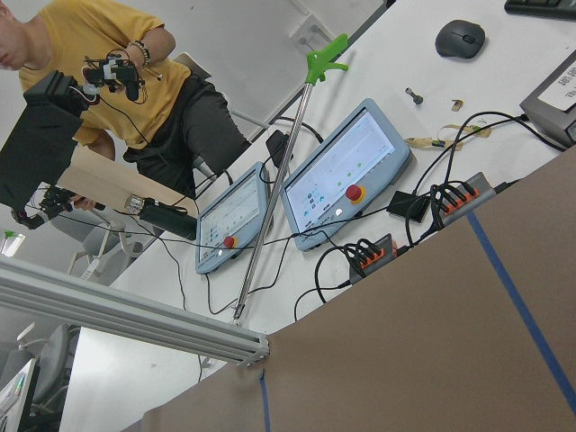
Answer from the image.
[request] What's the z-distance of the spot at pixel <177, 84> from the camera? Reply in plain English.
[reply] 1.530 meters.
[request] How distant is the spot at pixel <180, 96> from the spot at pixel <519, 323>? Reply in plain English.
[reply] It's about 1.383 meters.
[request] Quick one: the spot at pixel <13, 301> or the spot at pixel <313, 312>, which is farther out from the camera? Reply in plain English.
[reply] I think the spot at pixel <313, 312>.
[request] Say which is more distant from the camera: the spot at pixel <180, 96> or the spot at pixel <220, 215>. Reply in plain English.
[reply] It's the spot at pixel <180, 96>.
[request] Depth estimate for the spot at pixel <551, 270>, please. Reply in plain English.
[reply] Maybe 0.423 meters.
